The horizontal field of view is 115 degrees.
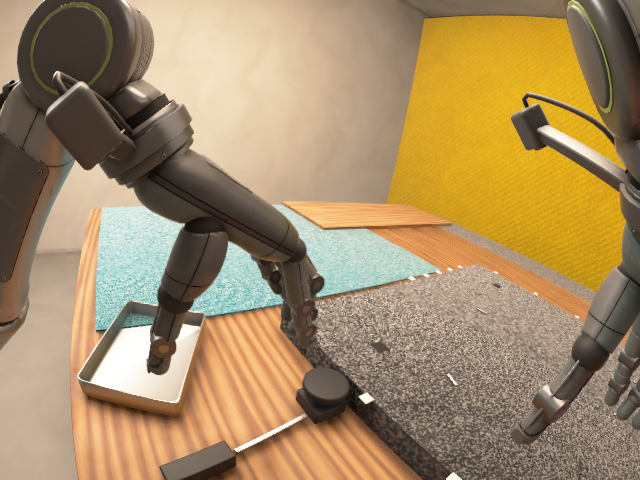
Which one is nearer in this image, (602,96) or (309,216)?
(602,96)

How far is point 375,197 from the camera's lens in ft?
11.968

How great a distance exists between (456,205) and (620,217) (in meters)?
1.148

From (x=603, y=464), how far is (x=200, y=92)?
2.742m

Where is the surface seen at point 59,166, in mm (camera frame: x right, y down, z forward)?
(-156, -44, 143)

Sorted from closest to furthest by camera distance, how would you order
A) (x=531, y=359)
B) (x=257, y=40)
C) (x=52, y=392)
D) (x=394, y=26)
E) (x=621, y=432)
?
(x=621, y=432) < (x=531, y=359) < (x=52, y=392) < (x=257, y=40) < (x=394, y=26)

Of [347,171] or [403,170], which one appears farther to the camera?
[347,171]

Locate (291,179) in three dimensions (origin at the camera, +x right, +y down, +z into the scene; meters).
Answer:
(-0.265, -0.562, 2.919)

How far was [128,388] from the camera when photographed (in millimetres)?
375

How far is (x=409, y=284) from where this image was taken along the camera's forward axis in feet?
2.623

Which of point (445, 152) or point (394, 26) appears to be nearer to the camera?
point (445, 152)

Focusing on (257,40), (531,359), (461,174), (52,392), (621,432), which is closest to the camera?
(621,432)

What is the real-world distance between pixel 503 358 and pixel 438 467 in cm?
32.0

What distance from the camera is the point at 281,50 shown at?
92.28 inches

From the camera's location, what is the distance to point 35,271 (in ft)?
5.231

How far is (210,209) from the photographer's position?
17.9cm

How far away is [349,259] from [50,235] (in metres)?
2.303

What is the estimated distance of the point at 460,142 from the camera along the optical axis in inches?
80.14

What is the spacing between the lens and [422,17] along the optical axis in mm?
2983

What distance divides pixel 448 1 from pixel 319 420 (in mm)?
3669

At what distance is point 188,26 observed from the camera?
6.082 ft

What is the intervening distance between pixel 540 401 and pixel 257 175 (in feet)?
8.951

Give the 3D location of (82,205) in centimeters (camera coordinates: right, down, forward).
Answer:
(-177.9, -25.8, 192.0)
